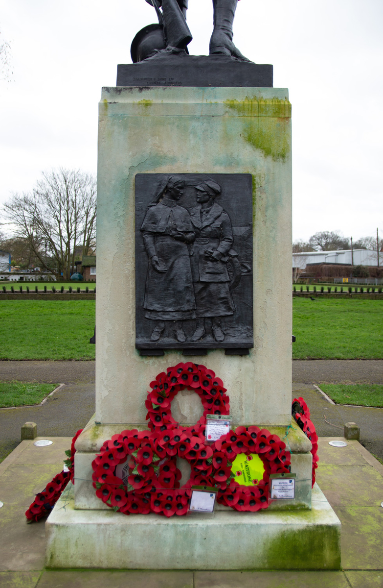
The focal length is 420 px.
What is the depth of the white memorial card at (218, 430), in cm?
270.5
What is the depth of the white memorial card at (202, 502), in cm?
255.3
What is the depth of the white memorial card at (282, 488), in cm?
260.2
